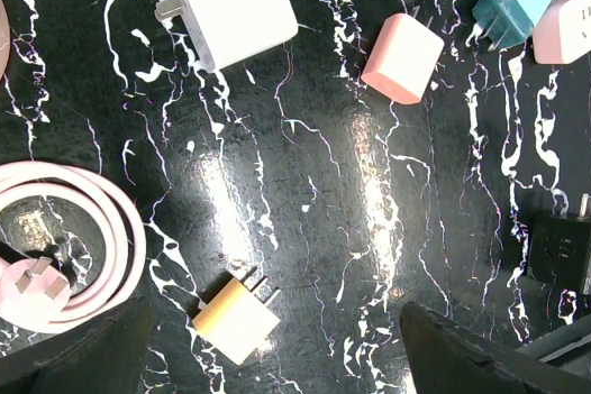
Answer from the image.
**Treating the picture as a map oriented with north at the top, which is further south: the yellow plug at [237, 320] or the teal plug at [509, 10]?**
the yellow plug

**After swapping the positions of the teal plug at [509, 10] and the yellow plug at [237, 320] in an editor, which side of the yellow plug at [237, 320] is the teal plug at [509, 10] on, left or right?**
left

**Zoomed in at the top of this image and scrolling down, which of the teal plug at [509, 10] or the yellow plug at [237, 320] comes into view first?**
the teal plug

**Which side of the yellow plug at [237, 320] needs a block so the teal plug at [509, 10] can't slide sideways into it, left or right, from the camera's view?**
right

